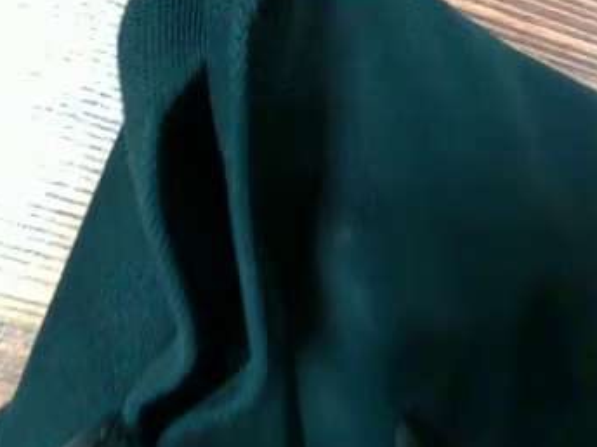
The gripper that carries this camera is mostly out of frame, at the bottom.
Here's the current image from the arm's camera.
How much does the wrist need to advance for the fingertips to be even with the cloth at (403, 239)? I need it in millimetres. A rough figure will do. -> ~49 mm.
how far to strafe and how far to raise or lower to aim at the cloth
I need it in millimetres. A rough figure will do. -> 33 mm right and 14 mm up.
